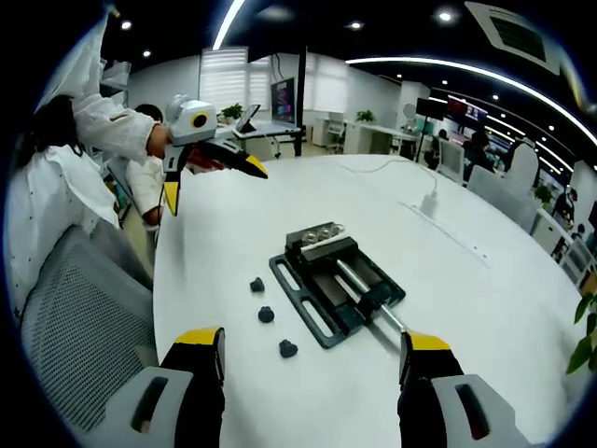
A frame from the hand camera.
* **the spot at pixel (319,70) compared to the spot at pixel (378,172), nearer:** The spot at pixel (378,172)
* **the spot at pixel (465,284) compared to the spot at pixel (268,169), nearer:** The spot at pixel (465,284)
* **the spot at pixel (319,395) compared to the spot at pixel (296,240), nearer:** The spot at pixel (319,395)
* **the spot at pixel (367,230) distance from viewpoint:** 370 millimeters
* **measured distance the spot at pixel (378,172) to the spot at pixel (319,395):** 723 millimeters
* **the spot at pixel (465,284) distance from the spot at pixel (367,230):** 219 millimeters
